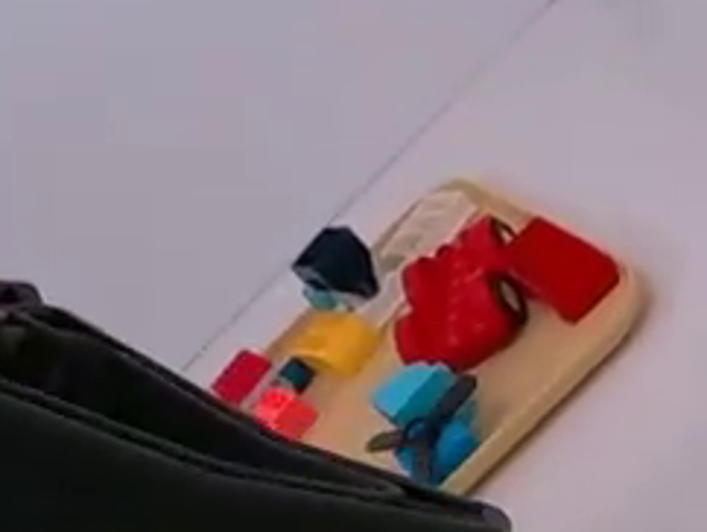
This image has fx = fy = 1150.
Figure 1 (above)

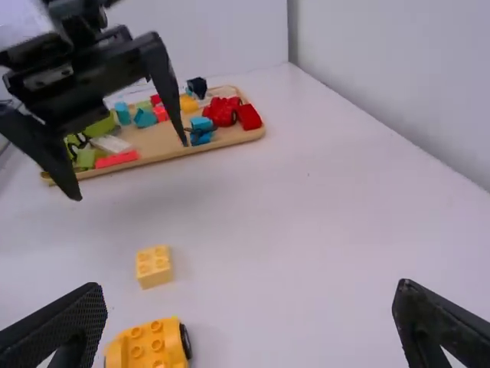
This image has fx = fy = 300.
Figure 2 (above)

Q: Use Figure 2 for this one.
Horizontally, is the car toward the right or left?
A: left
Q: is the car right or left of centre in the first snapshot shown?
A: right
